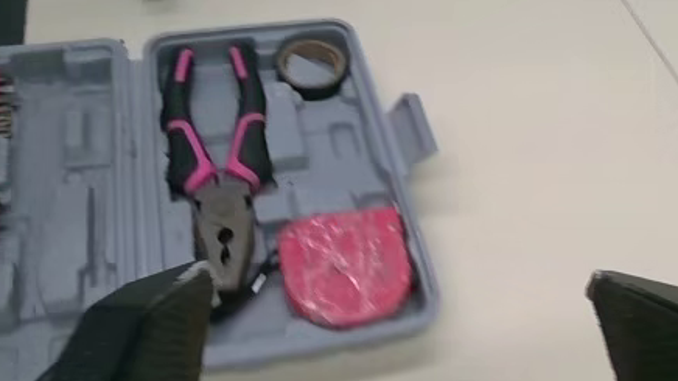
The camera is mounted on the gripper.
(1) Would the pliers at column 223, row 195 need to be nudged right or left to be horizontally centred in the image?
Solution: Right.
(2) Image-space vertical direction needed to move the dark tape roll at column 305, row 47 onto the pliers at column 223, row 195: up or down?
Solution: Down.
(3) Does the dark tape roll at column 305, row 47 span less than 0.07 m in width?
Solution: Yes.
